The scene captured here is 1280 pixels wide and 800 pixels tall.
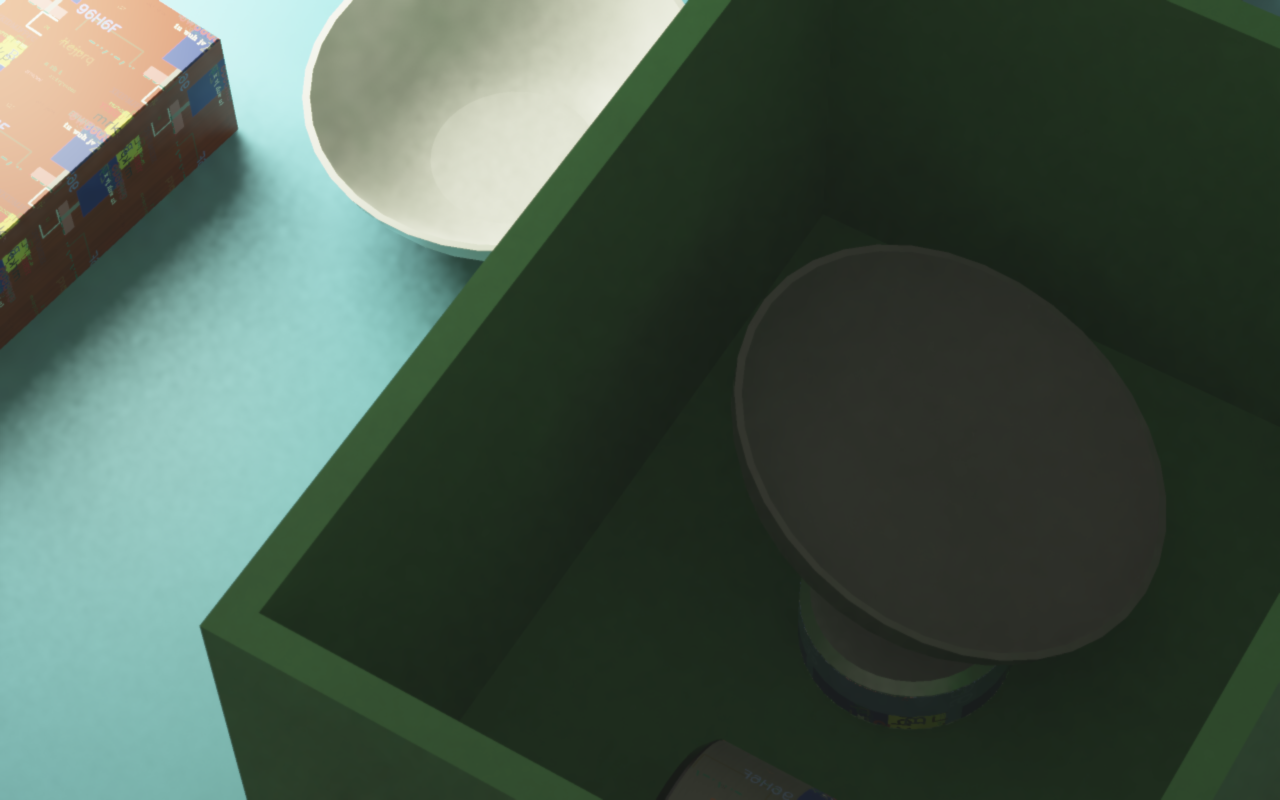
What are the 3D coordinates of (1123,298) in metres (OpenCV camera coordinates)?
(0.196, -0.041, 1.290)

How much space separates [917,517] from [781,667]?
0.082 m

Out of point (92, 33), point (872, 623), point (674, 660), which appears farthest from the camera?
point (92, 33)

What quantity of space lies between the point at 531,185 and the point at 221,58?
5.61 inches

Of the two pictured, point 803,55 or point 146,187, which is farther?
point 146,187

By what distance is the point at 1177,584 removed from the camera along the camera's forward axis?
1.257 metres

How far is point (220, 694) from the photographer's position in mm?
1042

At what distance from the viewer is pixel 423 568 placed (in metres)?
1.122

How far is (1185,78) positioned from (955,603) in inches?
8.39

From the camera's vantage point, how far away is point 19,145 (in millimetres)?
1316

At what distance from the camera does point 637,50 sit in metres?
1.386

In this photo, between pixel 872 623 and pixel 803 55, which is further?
pixel 803 55

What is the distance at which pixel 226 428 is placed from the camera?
4.301 ft

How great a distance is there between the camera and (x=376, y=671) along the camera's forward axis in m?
1.125

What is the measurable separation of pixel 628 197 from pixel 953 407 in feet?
0.602

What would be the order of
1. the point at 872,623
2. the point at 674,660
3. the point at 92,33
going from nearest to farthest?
1. the point at 872,623
2. the point at 674,660
3. the point at 92,33

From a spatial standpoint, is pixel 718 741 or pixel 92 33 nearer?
pixel 718 741

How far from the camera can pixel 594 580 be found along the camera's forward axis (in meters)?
1.264

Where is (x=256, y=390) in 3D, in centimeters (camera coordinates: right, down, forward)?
(-15.9, -0.4, 132.1)

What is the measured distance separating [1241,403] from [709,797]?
0.312 m

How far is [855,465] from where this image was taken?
121.8 centimetres

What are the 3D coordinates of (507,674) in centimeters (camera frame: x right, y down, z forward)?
(-5.2, 10.7, 124.1)

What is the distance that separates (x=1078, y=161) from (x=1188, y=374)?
0.118m
